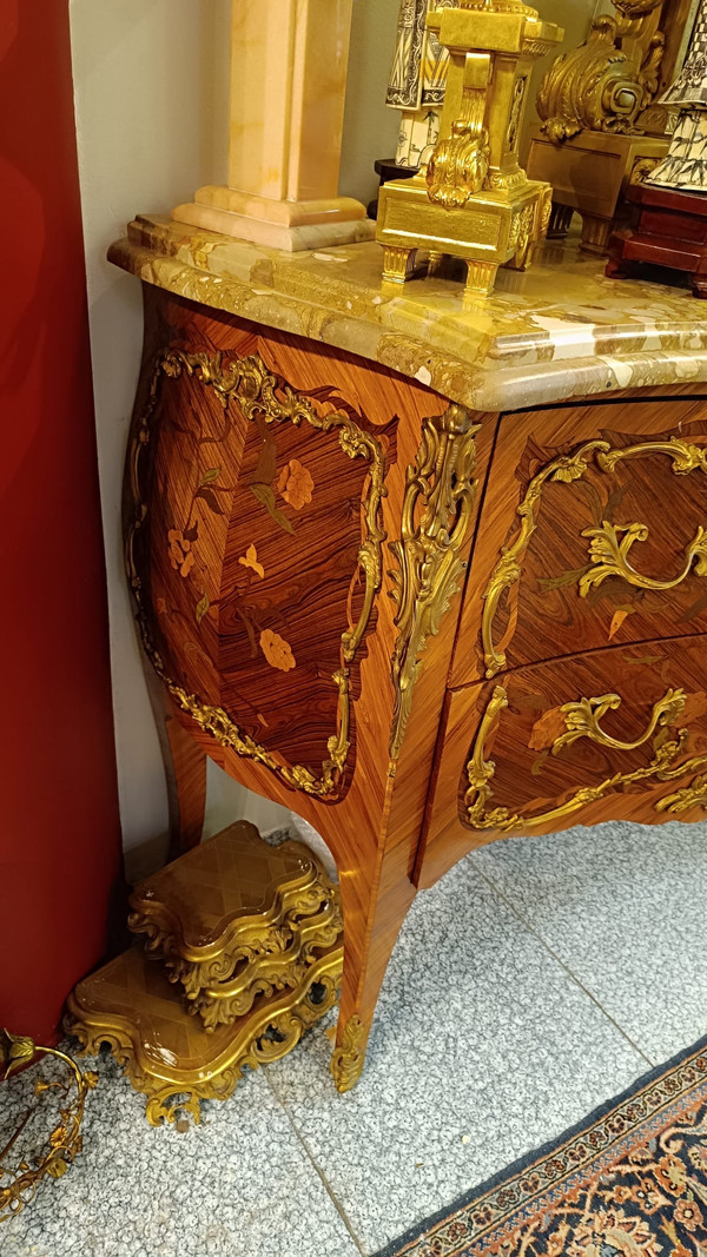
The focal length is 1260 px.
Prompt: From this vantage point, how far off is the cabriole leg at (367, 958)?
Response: roughly 165 cm

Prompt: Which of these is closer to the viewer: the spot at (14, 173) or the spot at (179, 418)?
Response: the spot at (14, 173)

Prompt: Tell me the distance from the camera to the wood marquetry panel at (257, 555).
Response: roughly 153 cm

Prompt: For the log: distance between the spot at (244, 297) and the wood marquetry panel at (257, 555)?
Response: roughly 31 cm

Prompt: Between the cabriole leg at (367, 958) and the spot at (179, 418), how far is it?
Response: roughly 74 cm

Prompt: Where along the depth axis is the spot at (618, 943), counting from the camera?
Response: roughly 212 cm

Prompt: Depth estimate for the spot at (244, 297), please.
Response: roughly 139 cm

